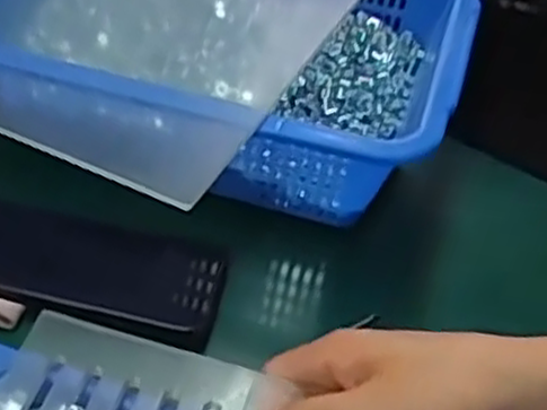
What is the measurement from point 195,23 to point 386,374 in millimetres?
298

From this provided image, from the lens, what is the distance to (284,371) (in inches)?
15.32

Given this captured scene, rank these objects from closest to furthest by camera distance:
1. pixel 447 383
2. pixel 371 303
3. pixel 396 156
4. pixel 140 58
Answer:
pixel 447 383 → pixel 396 156 → pixel 140 58 → pixel 371 303

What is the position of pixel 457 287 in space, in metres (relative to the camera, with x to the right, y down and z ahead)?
(0.131, 0.060, 0.627)

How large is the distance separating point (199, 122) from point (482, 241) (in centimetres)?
23.6

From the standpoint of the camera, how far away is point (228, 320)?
1.894 feet

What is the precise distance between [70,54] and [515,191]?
30.2 centimetres

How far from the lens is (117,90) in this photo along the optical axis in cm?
47.0

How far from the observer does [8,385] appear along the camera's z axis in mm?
391

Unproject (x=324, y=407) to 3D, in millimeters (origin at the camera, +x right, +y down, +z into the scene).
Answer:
(21, 86, 357)

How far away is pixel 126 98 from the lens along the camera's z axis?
1.543 ft

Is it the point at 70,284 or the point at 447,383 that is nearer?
the point at 447,383

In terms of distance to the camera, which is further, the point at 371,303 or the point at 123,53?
the point at 371,303

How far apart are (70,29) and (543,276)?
0.37 meters

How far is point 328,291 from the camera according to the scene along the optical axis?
634mm

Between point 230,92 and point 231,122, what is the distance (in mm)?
85

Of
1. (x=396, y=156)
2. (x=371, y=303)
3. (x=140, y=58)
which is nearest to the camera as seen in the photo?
(x=396, y=156)

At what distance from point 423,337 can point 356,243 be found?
228 mm

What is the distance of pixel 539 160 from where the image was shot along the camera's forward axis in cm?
133.8

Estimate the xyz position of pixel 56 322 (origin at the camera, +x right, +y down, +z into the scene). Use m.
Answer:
(-0.106, 0.057, 0.399)

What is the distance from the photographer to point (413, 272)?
61.9 cm

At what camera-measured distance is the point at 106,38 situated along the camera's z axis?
55.2 cm
